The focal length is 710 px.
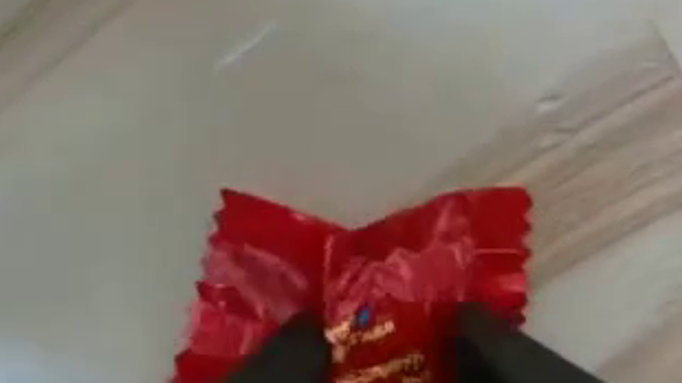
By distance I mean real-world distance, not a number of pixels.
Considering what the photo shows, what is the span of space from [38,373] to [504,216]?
2.77 inches

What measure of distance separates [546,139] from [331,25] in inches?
1.34

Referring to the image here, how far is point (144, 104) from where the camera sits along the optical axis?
0.094 metres

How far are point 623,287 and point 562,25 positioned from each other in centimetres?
4.0

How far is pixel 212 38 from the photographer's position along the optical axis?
93mm

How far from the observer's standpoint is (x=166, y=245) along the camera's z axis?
0.099 meters

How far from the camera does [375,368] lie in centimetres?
9.2

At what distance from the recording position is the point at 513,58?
0.098 m

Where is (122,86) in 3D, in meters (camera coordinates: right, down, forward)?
(-0.029, -0.014, 0.094)

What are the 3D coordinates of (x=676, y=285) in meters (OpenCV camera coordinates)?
(0.050, 0.014, 0.107)

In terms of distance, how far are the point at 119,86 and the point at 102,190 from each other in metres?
0.014

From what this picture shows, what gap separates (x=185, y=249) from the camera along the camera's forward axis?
9.9cm

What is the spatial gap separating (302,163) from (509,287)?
33 mm

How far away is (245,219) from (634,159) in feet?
0.183

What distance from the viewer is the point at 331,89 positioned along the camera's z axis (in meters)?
0.096

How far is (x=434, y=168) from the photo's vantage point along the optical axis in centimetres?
10.0

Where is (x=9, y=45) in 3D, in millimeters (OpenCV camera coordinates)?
(-43, -19, 91)

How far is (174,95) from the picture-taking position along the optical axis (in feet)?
0.310
